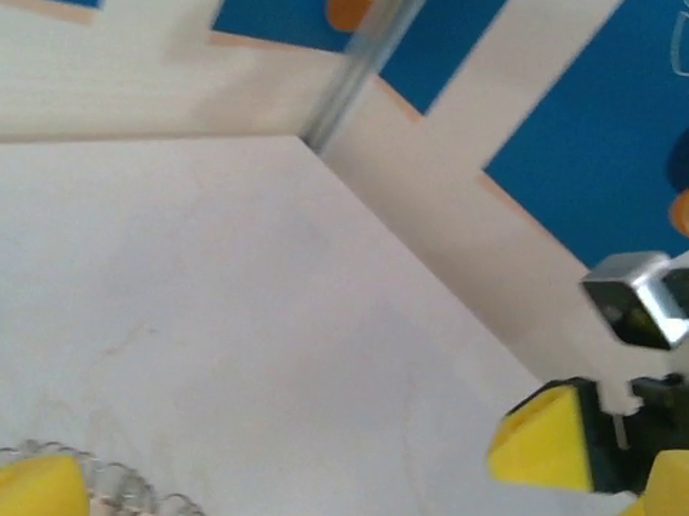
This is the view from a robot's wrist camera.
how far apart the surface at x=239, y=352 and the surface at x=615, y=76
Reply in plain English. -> The distance of the surface at x=239, y=352 from the surface at x=615, y=76 is about 52.4 cm.
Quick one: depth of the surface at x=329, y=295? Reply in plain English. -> From the lens, the surface at x=329, y=295 is about 59.1 cm away.
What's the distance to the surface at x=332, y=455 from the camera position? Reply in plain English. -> The depth of the surface at x=332, y=455 is 44.0 cm.
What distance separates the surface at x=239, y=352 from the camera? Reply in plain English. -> The depth of the surface at x=239, y=352 is 46.7 cm.
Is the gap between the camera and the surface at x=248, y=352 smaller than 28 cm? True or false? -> False
